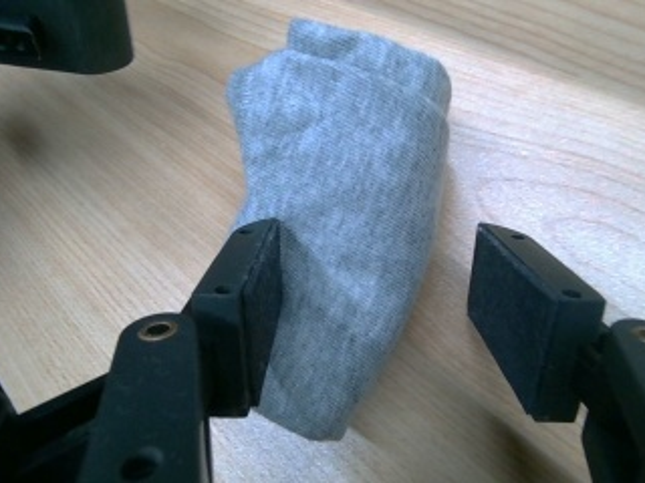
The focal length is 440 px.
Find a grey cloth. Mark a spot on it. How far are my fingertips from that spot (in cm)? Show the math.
Where the fingertips would meet: at (374, 266), depth: about 11.2 cm
Grey cloth: at (339, 103), depth: about 8.3 cm
Forward = object depth - fingertip depth = 8.3 - 11.2 = -2.9 cm
Right of the fingertips: about -0.9 cm
Down from the fingertips: about -3.3 cm
Total distance = sqrt(forward^2 + right^2 + down^2) = sqrt((-2.9)^2 + (-0.9)^2 + (-3.3)^2) = 4.5 cm
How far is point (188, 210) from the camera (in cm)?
14.9
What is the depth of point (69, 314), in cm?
14.6
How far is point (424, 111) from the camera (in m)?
0.08
